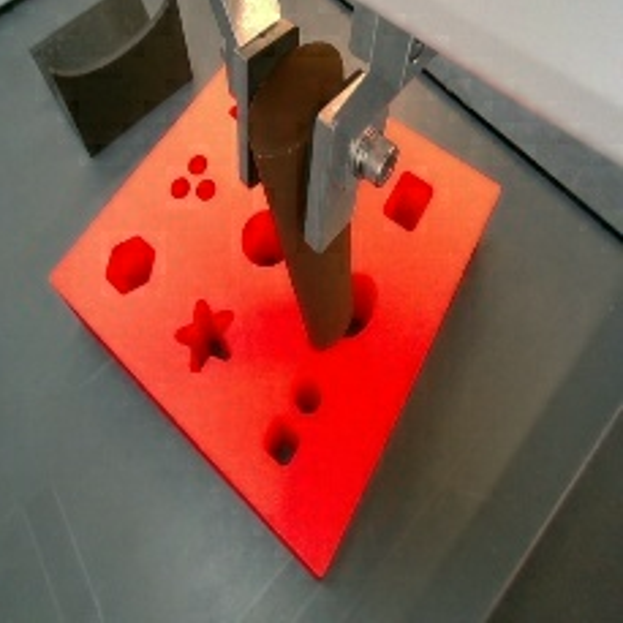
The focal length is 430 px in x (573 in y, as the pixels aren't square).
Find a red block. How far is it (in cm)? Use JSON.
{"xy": [159, 335], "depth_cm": 27.2}
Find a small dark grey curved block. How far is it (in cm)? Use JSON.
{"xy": [104, 63], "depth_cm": 36.6}
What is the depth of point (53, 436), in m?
0.304
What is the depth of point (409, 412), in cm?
29.1
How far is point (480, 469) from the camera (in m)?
0.274
